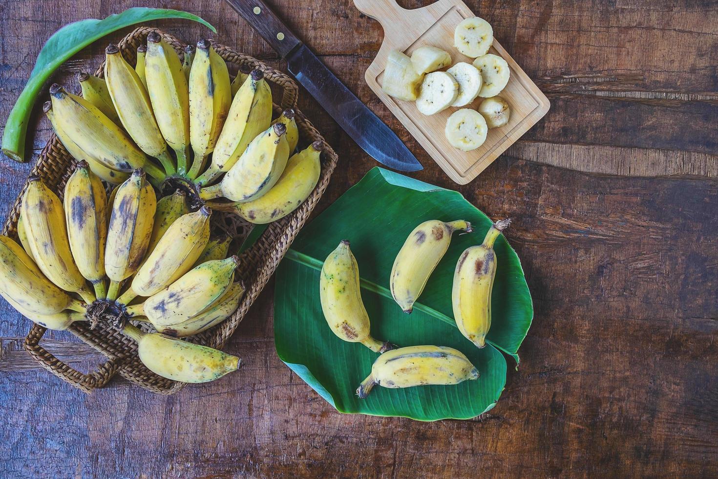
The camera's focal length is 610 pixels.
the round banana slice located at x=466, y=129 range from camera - 23.1 in
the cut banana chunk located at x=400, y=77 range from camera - 22.9 in
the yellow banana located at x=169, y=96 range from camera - 19.7 in
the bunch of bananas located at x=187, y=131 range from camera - 20.5 in
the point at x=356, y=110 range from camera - 23.5 in
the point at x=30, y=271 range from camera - 19.9 in
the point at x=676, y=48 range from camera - 23.9 in
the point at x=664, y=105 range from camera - 23.9 in
